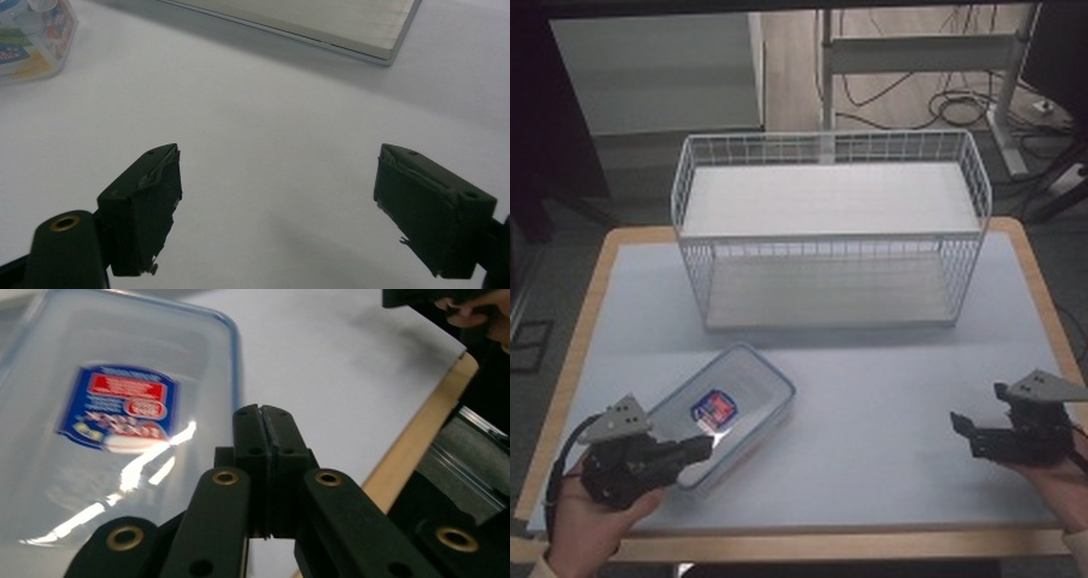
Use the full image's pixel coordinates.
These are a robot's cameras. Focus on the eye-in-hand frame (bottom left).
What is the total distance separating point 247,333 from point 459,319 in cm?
24.0

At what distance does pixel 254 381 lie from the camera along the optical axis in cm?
28.0

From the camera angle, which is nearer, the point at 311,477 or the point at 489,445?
the point at 311,477

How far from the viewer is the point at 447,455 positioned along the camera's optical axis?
1.210m

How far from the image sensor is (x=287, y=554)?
203 mm

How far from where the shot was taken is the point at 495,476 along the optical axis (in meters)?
1.228

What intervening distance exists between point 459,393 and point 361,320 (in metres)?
0.158

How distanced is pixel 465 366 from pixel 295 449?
1.569 ft

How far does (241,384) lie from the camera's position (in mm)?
267

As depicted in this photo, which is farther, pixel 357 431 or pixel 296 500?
pixel 357 431

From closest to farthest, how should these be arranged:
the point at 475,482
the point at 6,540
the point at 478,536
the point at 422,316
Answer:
the point at 478,536 → the point at 6,540 → the point at 422,316 → the point at 475,482

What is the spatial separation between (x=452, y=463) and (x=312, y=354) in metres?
1.112

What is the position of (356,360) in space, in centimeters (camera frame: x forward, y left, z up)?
(35.7, -11.4, 8.3)

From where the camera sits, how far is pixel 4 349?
215 millimetres

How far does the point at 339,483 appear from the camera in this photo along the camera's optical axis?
3.03 inches

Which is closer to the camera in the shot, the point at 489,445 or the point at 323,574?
the point at 323,574

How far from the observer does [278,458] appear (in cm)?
8.4

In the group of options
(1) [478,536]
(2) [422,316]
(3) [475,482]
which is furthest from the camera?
(3) [475,482]

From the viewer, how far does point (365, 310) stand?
17.23 inches

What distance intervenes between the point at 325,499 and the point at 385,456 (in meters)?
0.247

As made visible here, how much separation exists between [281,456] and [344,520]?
0.084 ft

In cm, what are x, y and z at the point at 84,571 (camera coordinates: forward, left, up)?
(5.1, 3.0, -2.4)

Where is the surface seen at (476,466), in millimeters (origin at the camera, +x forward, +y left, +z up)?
(1226, -855, -129)
